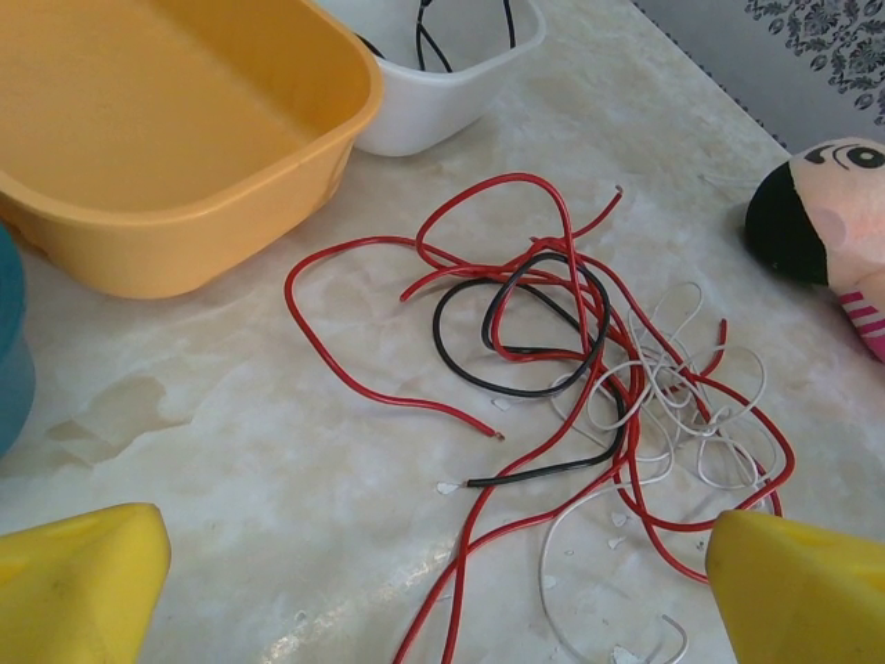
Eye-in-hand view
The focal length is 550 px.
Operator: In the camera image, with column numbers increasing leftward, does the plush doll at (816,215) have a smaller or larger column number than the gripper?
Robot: Smaller.
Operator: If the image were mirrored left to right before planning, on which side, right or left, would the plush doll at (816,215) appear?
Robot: Left.
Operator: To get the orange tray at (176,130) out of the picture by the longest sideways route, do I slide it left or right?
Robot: Right.
